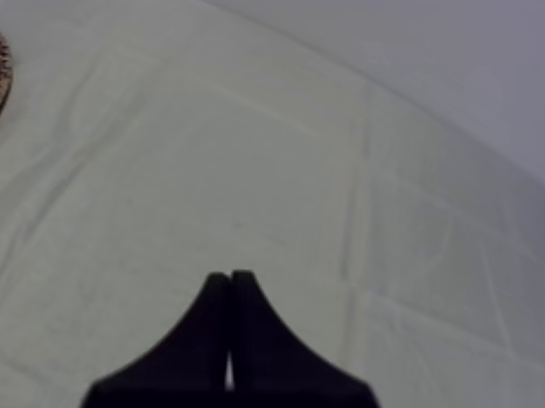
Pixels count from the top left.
Query: I'd like to know the distance between the surface at column 16, row 333 and the surface at column 107, row 27. Answer in cm.
Result: 39 cm
Query: Report the depth value at the surface at column 210, row 69. Answer in cm.
Result: 49 cm
Query: Does the surface at column 16, row 333 lie farther from the camera than the surface at column 194, row 213? True or false?
Result: false
